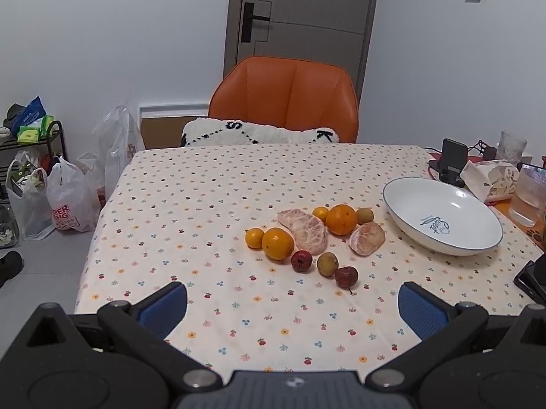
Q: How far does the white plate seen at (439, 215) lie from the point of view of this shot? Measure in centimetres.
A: 50.7
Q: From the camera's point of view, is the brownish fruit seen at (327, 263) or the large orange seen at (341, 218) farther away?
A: large orange
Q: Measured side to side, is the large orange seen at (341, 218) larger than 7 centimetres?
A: no
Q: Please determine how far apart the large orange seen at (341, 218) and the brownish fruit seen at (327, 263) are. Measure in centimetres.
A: 8.3
